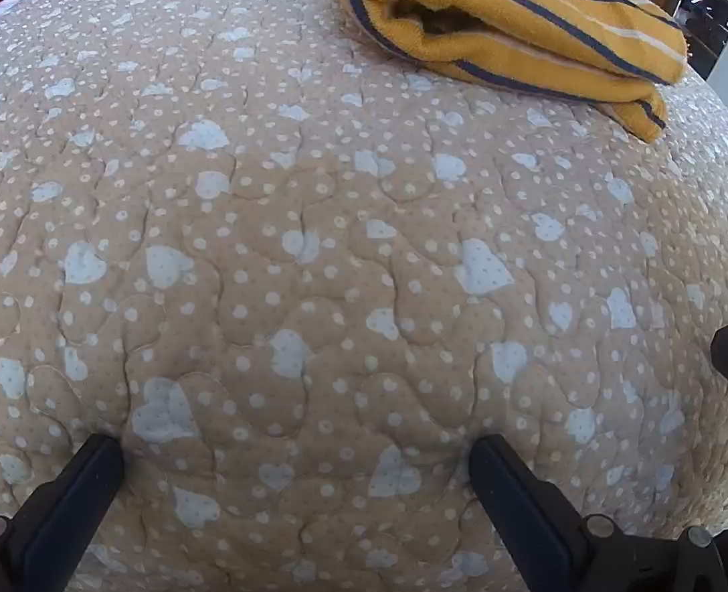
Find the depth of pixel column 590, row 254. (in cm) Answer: around 13 cm
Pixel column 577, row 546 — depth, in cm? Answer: around 6 cm
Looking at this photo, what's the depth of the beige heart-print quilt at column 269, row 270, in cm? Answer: around 11 cm
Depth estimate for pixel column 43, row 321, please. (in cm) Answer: around 9 cm
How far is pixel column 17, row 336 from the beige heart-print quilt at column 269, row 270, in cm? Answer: around 8 cm
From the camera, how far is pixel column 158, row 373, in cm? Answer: around 9 cm
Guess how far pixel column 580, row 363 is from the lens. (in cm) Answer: around 11 cm
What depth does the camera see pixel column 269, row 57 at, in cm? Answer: around 16 cm
